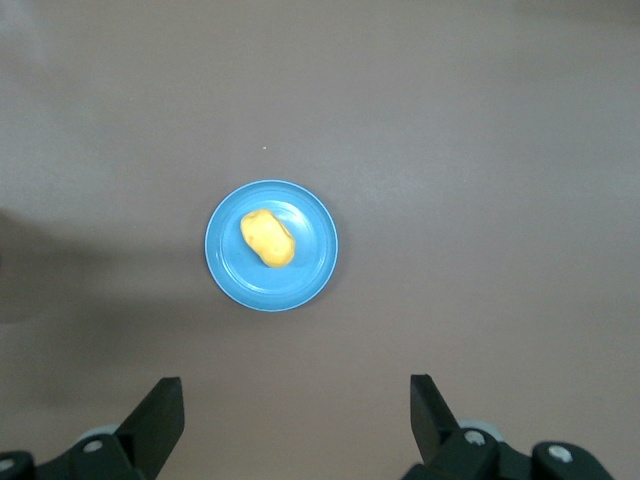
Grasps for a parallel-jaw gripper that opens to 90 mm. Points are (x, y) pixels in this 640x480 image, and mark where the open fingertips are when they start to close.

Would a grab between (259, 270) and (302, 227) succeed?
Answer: Yes

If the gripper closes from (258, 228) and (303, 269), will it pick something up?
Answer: No

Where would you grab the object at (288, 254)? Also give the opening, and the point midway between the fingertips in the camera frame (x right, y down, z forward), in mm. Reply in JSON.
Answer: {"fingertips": [[250, 252], [289, 220]], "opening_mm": 75, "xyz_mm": [-78, -7, 571]}

